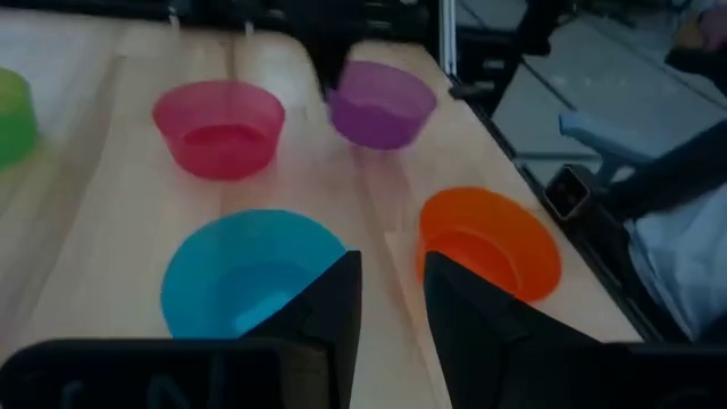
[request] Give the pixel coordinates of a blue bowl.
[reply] x=244, y=278
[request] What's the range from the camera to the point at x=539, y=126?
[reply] 2033 millimetres.
